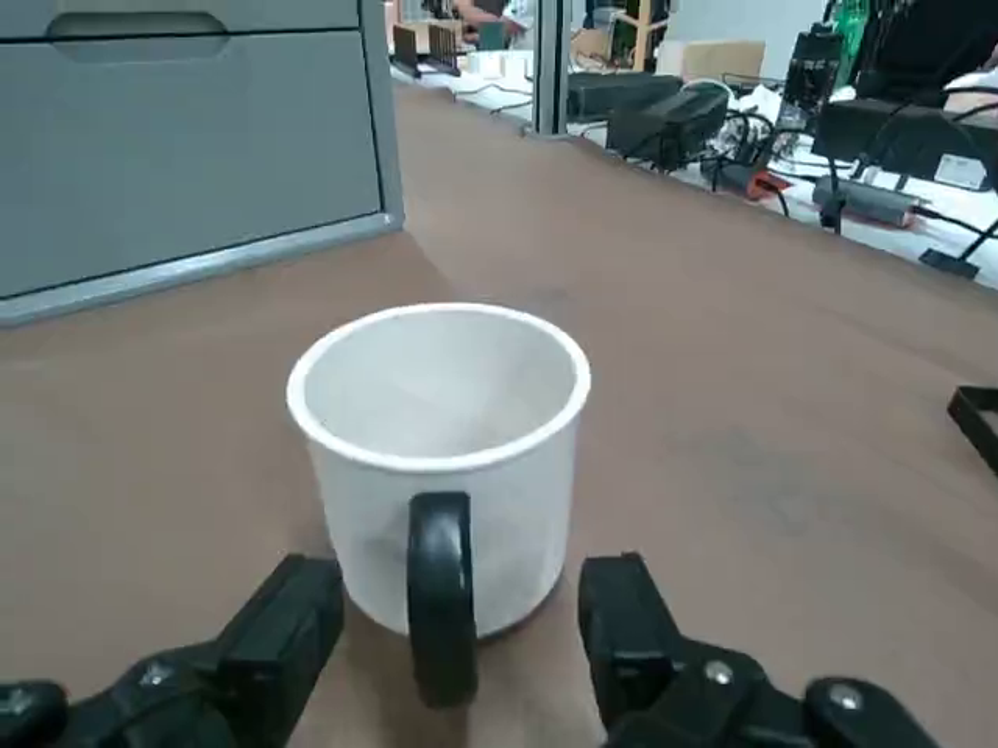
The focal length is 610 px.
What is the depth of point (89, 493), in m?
0.27
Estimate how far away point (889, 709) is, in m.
0.08
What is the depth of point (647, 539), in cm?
24.3
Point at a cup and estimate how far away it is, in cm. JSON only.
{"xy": [434, 412], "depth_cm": 24.7}
